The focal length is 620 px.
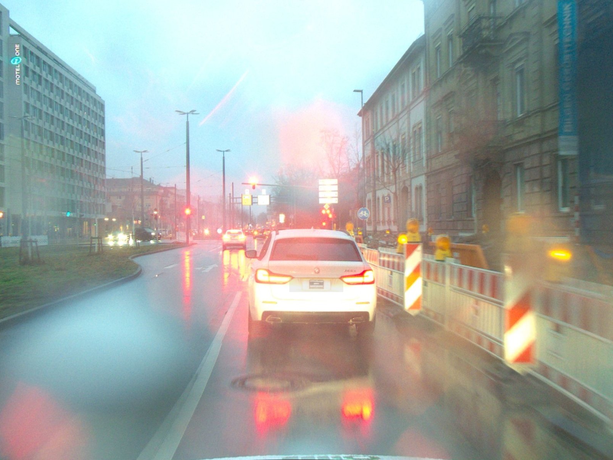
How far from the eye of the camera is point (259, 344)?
299 inches

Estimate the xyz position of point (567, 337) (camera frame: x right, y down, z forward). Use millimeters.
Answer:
(2258, 883, 5391)

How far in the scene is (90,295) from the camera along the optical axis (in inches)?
522

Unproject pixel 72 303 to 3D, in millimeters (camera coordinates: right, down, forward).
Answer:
(-4541, 1355, 11954)

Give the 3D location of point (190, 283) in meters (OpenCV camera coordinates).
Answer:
(-1.38, 0.60, 7.32)

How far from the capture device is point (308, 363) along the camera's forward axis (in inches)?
302

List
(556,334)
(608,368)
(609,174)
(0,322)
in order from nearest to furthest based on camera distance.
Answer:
(608,368) → (556,334) → (0,322) → (609,174)

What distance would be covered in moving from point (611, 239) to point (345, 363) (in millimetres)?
3400

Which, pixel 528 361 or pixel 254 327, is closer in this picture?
pixel 528 361

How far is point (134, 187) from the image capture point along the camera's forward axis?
154 ft

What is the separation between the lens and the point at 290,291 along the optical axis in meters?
7.75

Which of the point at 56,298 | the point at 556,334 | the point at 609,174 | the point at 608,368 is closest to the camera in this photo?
the point at 608,368

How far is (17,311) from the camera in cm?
1061

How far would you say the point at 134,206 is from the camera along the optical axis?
154 feet

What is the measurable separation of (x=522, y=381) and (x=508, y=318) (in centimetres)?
57

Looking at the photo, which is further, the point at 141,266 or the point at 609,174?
the point at 141,266

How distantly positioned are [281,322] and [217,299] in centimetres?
83

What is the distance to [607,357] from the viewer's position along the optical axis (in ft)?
15.5

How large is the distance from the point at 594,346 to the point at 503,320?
1108 millimetres

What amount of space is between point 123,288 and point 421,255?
27.7 feet

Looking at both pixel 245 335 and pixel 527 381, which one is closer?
pixel 527 381

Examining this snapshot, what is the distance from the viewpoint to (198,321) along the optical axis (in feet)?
24.6

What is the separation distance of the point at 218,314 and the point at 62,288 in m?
8.47
